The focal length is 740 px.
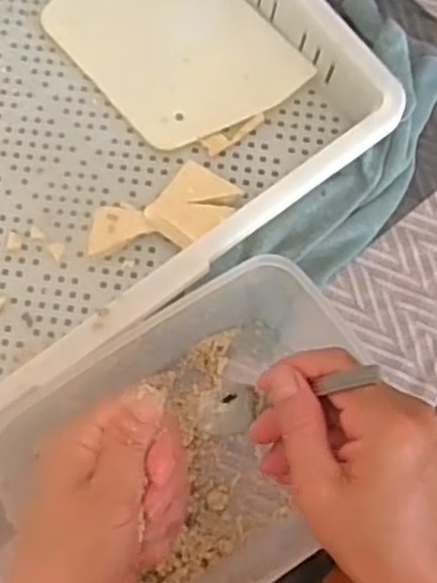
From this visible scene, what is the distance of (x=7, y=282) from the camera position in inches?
19.29

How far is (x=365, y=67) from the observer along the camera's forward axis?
48.9 centimetres

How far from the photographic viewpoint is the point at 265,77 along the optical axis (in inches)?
20.78

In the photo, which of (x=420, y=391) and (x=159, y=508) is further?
(x=420, y=391)

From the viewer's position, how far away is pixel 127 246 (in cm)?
49.7

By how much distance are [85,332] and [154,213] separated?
9.5cm

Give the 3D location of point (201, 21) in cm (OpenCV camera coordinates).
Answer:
(-1.2, -19.4, 54.0)

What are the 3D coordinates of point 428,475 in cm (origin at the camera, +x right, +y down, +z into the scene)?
(9.1, 8.0, 31.8)

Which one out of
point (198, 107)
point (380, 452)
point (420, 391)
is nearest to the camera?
point (380, 452)

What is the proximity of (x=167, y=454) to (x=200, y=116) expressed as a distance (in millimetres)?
271

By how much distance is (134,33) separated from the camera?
54.3 centimetres

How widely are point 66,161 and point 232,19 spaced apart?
15.8cm

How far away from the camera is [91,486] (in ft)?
1.052

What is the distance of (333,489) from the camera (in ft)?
1.042

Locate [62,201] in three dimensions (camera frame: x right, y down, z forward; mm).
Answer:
(-107, -62, 508)

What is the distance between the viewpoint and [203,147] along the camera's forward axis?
0.516 m

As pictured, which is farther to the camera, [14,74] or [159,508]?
[14,74]

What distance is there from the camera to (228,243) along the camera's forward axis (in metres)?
0.455

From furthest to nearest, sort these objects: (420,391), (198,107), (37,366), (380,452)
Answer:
(198,107) > (420,391) > (37,366) > (380,452)

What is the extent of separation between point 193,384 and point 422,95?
10.07 inches

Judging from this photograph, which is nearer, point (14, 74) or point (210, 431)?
point (210, 431)

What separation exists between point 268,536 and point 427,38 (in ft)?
1.217

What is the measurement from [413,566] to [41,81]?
0.407m
